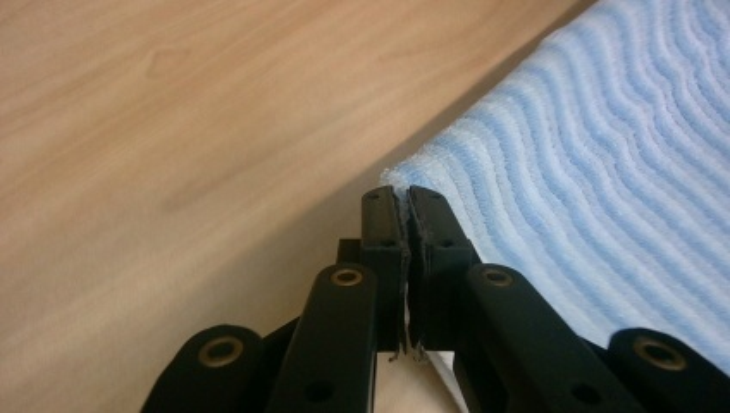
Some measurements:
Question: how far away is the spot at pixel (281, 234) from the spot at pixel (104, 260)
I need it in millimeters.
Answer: 63 mm

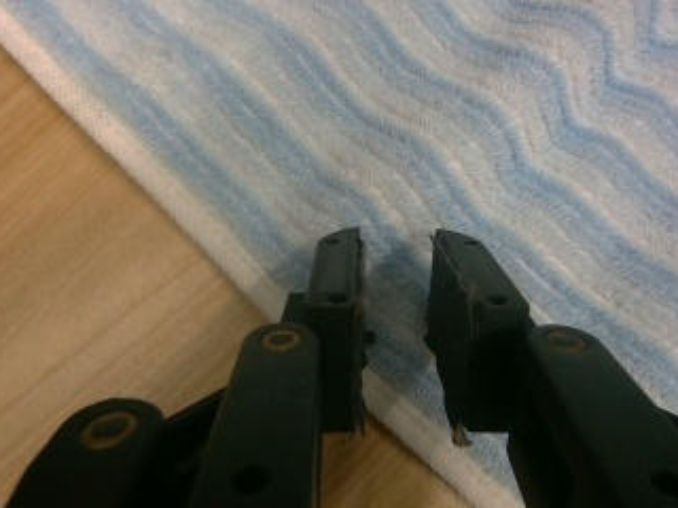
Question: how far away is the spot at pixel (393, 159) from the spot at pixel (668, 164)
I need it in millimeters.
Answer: 78 mm

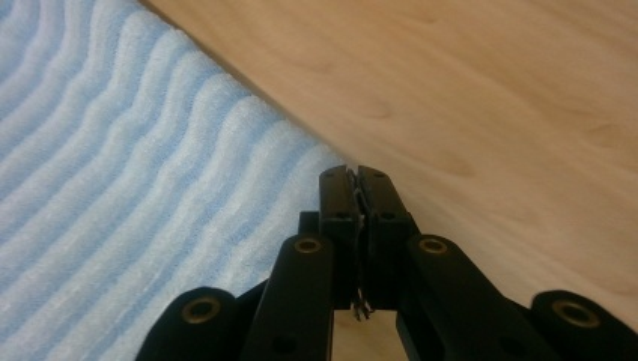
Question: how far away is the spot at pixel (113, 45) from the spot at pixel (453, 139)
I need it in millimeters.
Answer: 180 mm

